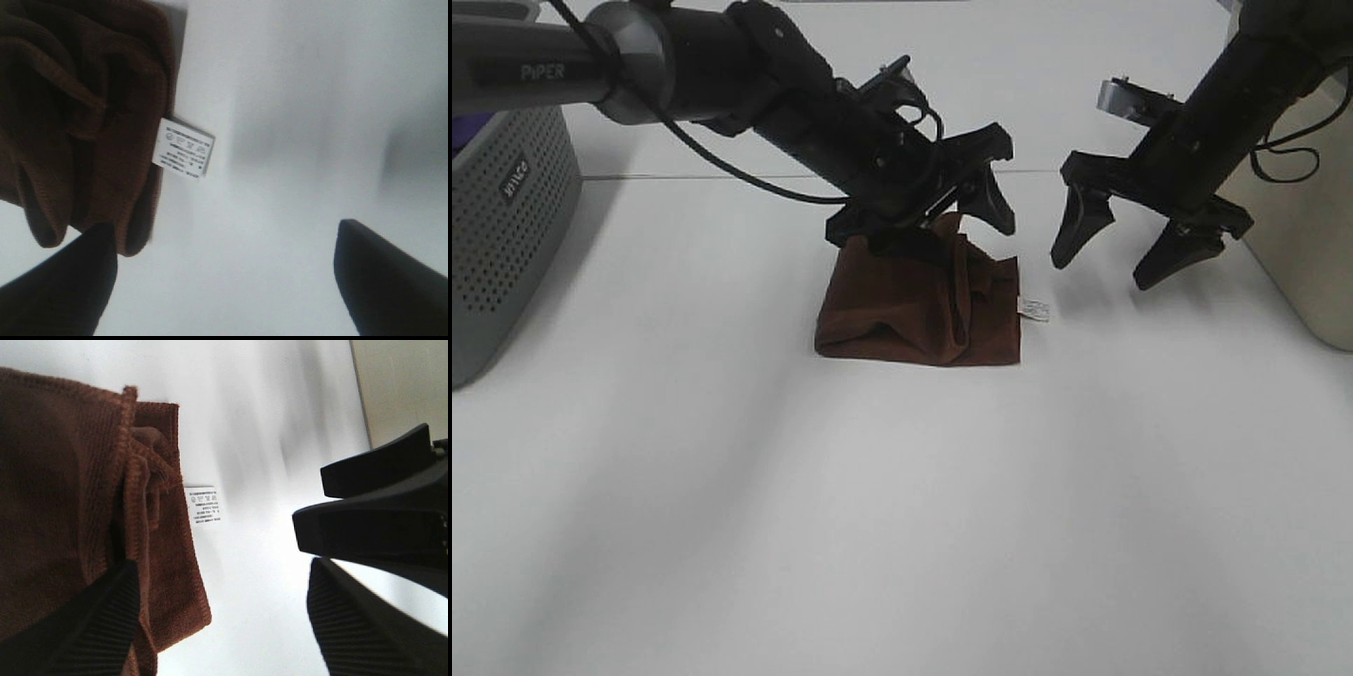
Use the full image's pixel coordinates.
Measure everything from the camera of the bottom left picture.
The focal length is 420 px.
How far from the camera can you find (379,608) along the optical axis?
0.312ft

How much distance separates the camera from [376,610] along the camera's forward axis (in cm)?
9.4

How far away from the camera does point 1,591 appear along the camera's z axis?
15.2cm

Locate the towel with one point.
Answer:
(63, 493)

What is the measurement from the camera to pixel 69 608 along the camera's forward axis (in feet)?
0.307

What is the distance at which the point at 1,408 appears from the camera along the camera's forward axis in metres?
0.148

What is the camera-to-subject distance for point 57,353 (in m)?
0.177

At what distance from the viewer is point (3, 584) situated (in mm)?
152
